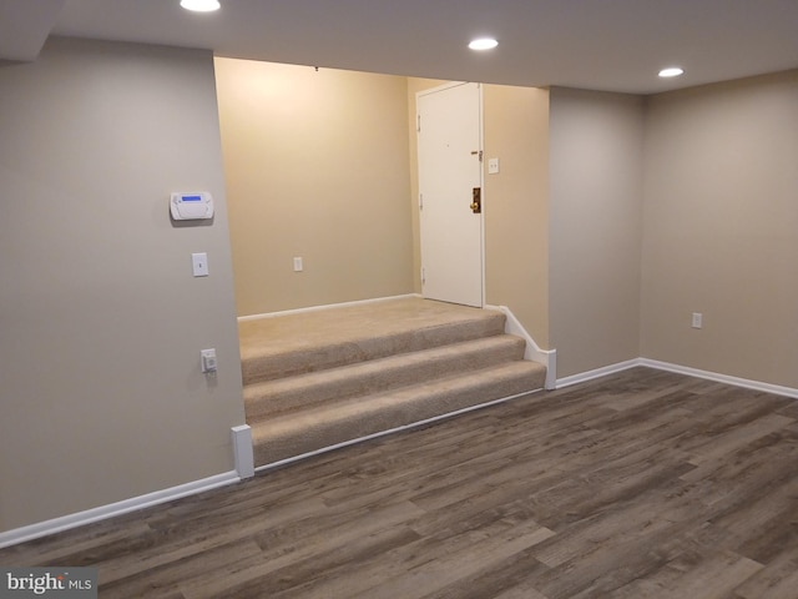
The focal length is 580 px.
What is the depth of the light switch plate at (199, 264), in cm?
297.9
